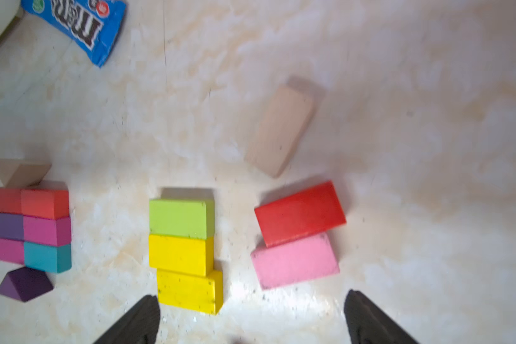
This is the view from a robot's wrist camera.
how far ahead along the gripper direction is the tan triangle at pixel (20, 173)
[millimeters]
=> 155 millimeters
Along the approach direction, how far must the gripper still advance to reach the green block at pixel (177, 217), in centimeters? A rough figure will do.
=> 9 centimeters
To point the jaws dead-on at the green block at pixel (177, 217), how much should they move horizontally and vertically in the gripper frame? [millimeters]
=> left by 67 millimeters and down by 22 millimeters
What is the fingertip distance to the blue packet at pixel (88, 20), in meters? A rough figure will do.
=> 0.28 meters
